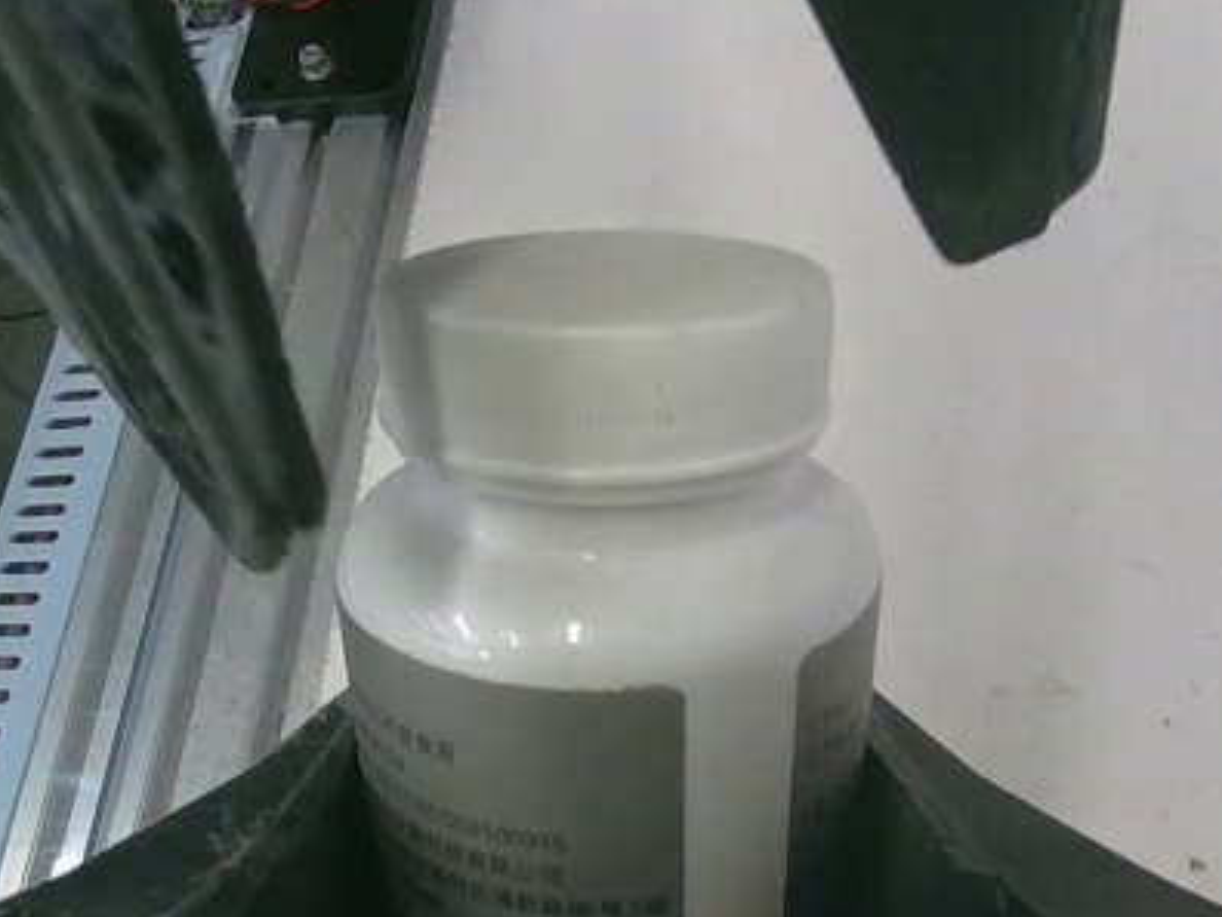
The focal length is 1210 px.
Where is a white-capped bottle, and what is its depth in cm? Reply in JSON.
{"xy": [609, 588], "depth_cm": 9.2}
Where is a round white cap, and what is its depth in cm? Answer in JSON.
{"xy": [553, 356], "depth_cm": 8.8}
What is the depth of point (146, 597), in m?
0.372
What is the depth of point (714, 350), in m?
0.089
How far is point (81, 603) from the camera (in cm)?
37.4
